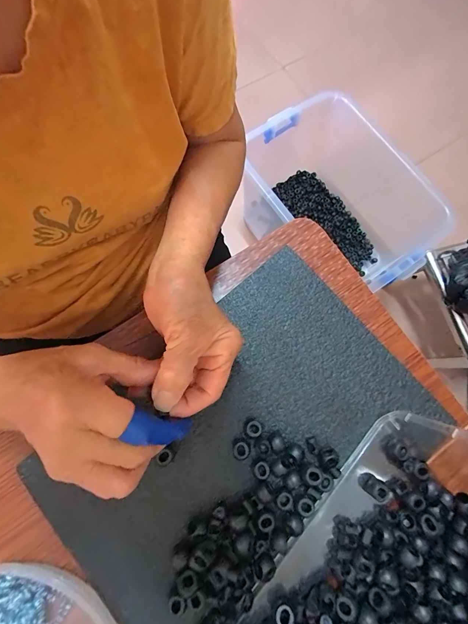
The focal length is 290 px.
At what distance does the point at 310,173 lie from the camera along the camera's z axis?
926 mm

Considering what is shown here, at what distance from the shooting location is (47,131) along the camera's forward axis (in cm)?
18.6

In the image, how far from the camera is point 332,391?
0.29m

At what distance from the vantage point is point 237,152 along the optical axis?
30.5 cm

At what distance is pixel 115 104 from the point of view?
0.19 meters

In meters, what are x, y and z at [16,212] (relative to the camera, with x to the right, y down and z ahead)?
(-0.161, -0.074, 0.213)

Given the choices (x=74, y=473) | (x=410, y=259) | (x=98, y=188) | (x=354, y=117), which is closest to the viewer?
(x=74, y=473)

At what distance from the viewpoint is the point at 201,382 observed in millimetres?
222

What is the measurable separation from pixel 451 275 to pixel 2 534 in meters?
0.85

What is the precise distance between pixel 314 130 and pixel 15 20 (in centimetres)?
86.1

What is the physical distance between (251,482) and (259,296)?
174 millimetres

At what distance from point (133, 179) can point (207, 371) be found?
0.17m

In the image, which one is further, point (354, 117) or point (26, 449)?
point (354, 117)

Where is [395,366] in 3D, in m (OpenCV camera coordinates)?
(0.166, 0.056, 0.296)

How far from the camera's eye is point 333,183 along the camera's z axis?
0.92 metres

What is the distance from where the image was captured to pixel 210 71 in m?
0.23

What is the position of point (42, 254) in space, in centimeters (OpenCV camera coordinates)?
(-16.3, -4.9, 24.5)

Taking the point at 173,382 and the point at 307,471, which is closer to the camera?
the point at 173,382

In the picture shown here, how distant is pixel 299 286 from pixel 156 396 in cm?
18.6

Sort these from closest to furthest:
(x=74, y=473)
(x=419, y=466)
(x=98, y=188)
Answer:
(x=74, y=473), (x=98, y=188), (x=419, y=466)

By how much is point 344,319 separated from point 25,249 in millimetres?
298

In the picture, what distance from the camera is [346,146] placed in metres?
0.79

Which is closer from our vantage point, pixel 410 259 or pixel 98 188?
pixel 98 188
